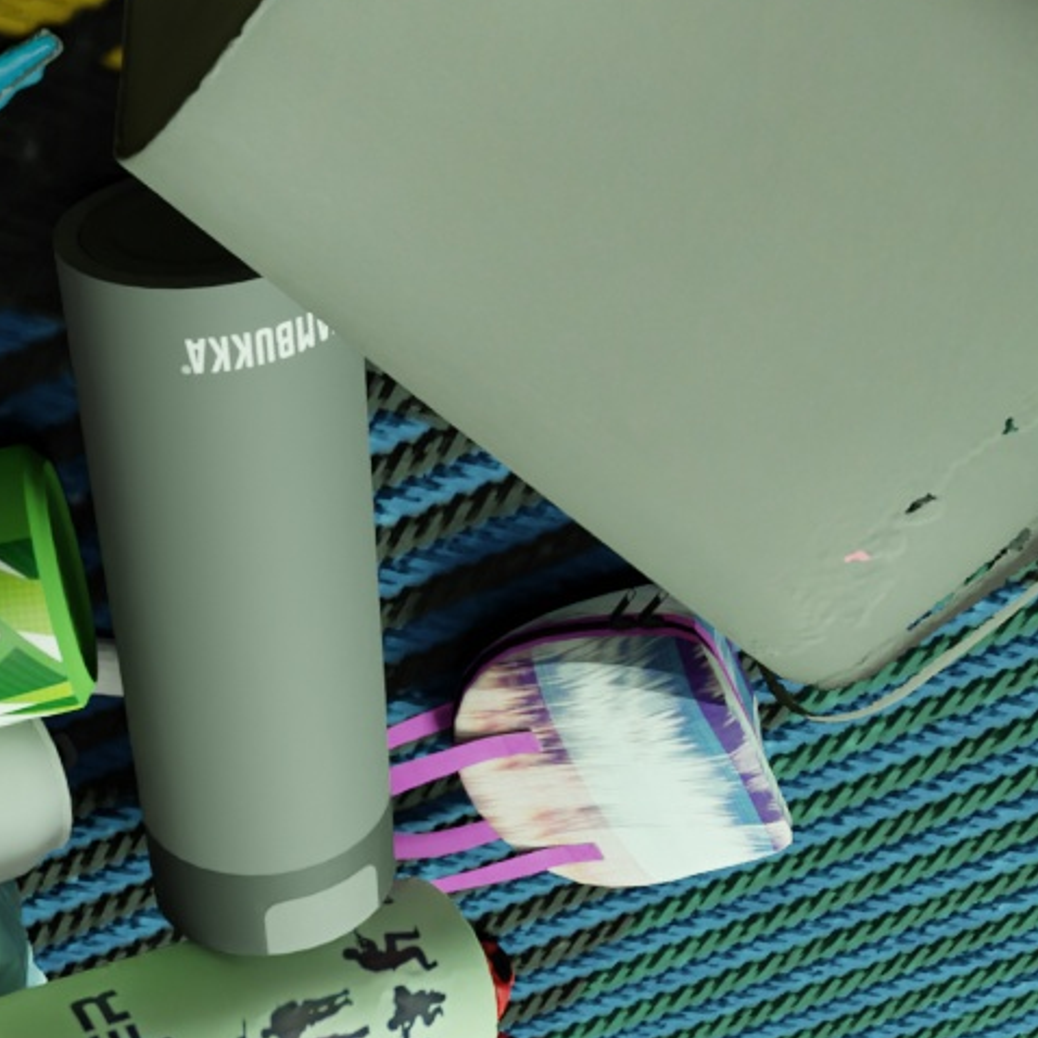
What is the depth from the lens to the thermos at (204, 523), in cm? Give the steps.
Edges: (140, 184), (258, 954)
True span across the view ≈ 23.6 cm
Span in the image = √((258 - 140)² + (954 - 184)²) = 779 px
Focal length ≈ 1990 px
Depth = focal length · true span / span in the image = 1990 · 23.6 / 779 = 60.3 cm
